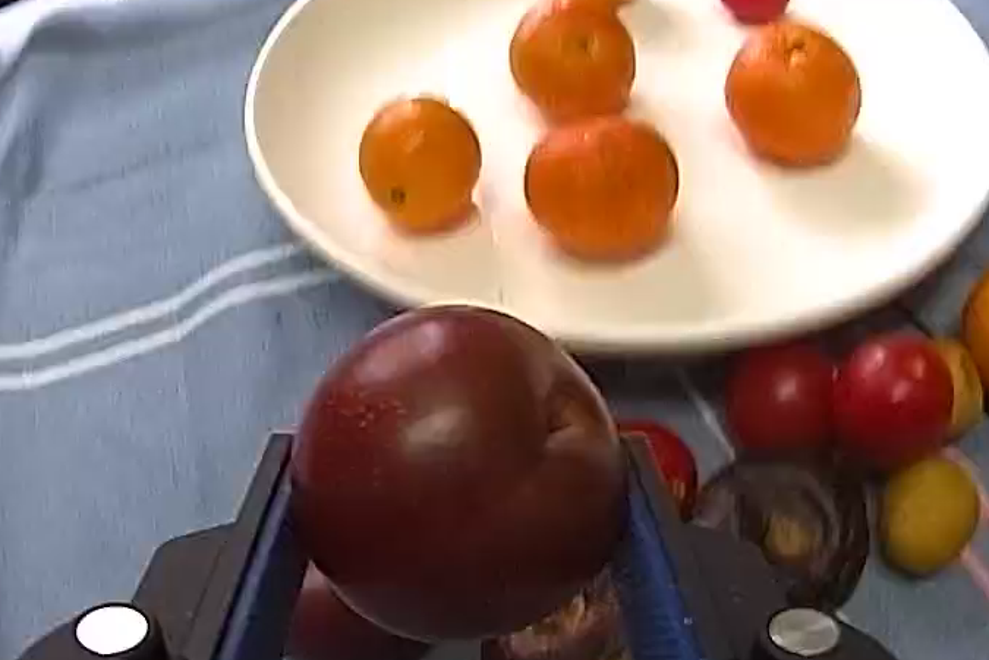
Turning the photo upside down by spinning it 180 degrees, on which side would the cherry tomato at pixel (894,389) appear, left or right?
left
Compared with the orange at pixel (601,184), which side edge of the frame is the cherry tomato at pixel (894,389) closer to, right or left?
right
Which side of the frame, left or right, holds the white oval plate at pixel (764,257)?
right
